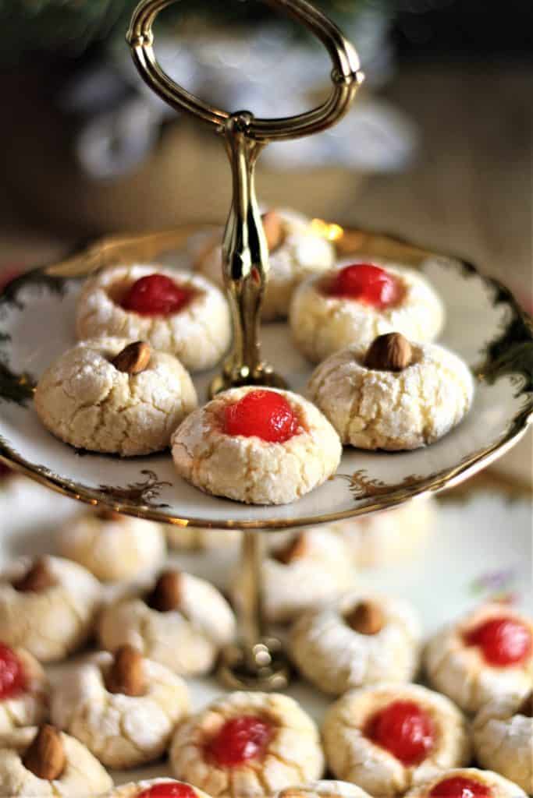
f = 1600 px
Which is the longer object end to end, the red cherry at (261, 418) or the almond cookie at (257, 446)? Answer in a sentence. The almond cookie is bigger.
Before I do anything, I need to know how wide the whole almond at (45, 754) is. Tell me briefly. Roughly 0.6 in.
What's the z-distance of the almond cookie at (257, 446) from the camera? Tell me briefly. Roughly 15.6 in.
